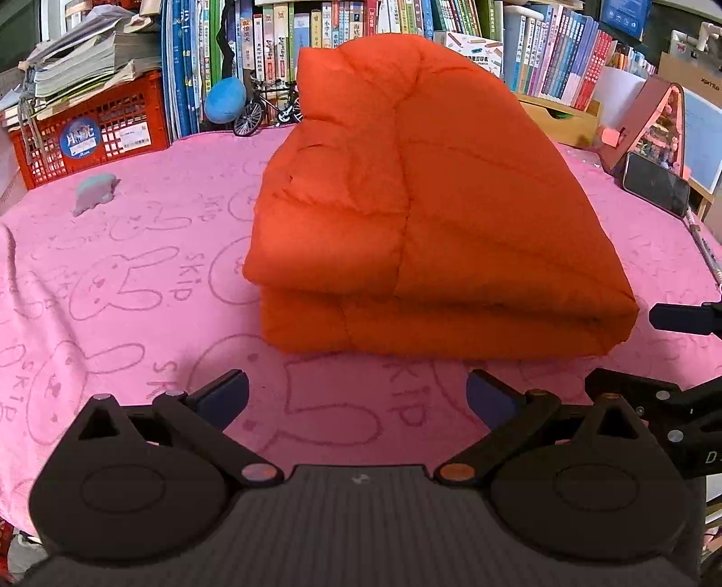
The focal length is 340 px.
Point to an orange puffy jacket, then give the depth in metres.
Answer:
[419, 217], 0.138 metres

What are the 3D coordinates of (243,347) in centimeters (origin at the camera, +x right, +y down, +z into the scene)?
(-6.7, 3.1, 18.6)

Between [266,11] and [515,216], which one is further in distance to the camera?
[266,11]

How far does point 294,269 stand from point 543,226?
0.381 ft

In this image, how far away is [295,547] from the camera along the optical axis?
1.61 inches

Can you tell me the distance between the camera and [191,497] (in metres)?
0.05

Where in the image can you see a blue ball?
[224, 99]

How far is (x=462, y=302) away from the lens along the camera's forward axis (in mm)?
146

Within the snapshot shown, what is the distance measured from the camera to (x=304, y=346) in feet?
0.56

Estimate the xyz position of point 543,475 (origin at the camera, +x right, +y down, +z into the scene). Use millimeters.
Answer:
(36, 36, 52)

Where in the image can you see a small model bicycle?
(266,106)

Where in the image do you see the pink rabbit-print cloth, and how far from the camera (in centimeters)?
[136, 279], 22.2 centimeters

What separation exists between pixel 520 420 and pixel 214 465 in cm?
7.5

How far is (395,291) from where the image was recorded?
14.5 cm

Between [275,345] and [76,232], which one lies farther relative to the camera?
[76,232]

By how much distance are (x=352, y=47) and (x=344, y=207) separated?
0.551ft

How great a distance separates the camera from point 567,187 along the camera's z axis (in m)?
0.16

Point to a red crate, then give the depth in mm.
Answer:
(94,130), 395 mm

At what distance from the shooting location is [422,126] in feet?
0.56

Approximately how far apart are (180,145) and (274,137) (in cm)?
16.4

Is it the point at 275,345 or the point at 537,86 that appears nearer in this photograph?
the point at 275,345

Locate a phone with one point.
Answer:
(657, 189)

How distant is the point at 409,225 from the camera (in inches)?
5.42
